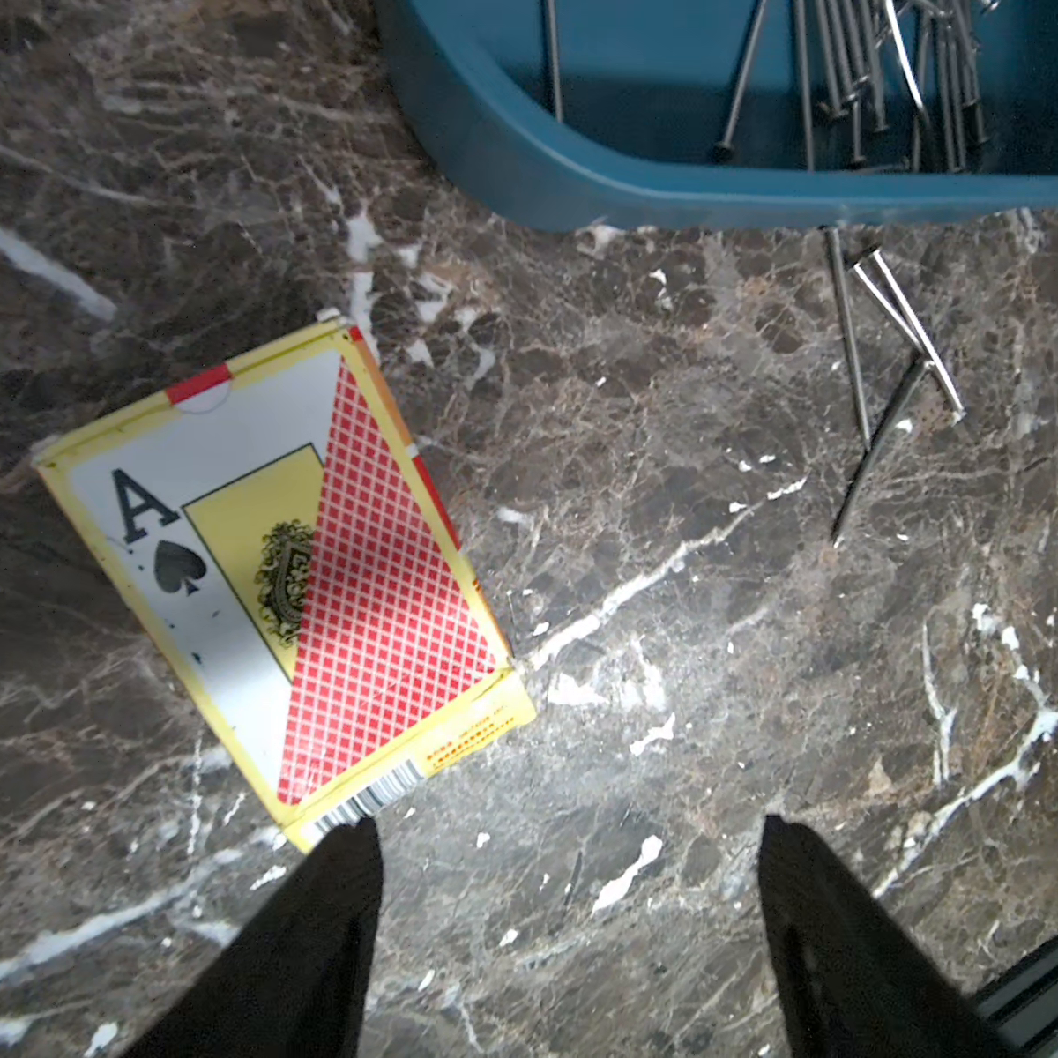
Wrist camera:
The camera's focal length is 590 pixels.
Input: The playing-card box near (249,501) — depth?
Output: 12.9 centimetres
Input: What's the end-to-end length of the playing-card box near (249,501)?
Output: 10.1 centimetres
